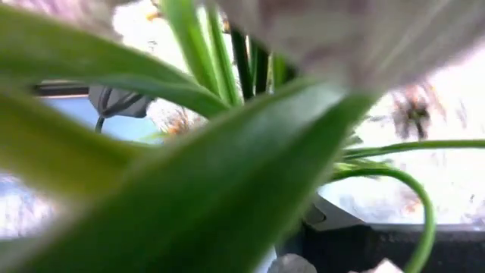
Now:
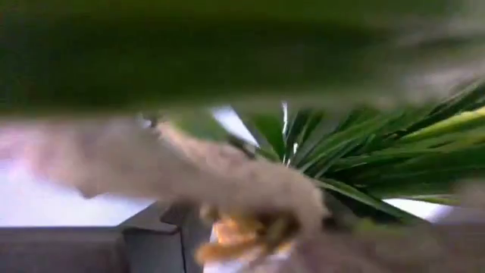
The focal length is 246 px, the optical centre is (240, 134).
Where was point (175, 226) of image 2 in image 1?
on the gripper
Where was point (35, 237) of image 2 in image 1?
on the gripper
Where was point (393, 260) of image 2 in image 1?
on the gripper
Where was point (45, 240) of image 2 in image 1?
on the gripper
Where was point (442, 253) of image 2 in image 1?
on the gripper
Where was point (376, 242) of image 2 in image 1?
on the gripper
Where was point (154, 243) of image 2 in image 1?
on the gripper
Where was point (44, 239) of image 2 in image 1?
on the gripper
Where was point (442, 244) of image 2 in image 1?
on the gripper
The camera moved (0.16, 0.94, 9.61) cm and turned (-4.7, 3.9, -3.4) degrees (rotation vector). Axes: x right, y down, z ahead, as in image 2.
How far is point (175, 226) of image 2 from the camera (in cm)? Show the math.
Same point in image 1: it moves with the camera, so can't triangulate
Estimated depth ≈ 5.7 cm
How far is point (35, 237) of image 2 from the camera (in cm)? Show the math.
Same point in image 1: it moves with the camera, so can't triangulate
Estimated depth ≈ 3.3 cm
